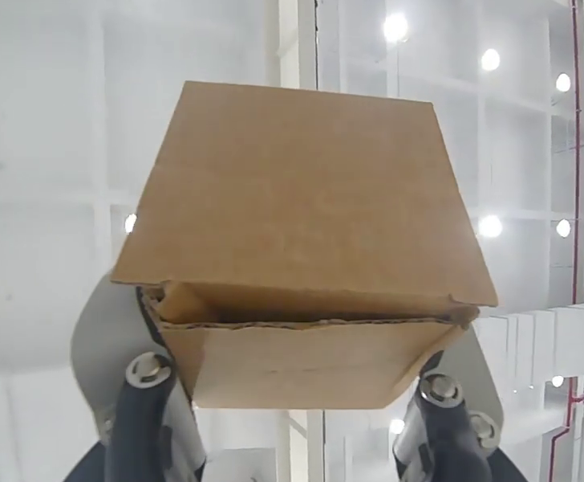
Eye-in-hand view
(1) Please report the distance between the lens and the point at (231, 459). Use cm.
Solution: 481.2
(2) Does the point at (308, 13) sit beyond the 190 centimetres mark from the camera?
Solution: Yes.
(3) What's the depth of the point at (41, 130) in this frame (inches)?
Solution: 151.1
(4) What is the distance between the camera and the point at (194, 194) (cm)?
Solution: 9.2
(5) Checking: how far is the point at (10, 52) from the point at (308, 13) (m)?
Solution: 3.057
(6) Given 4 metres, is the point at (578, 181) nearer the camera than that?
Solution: No.
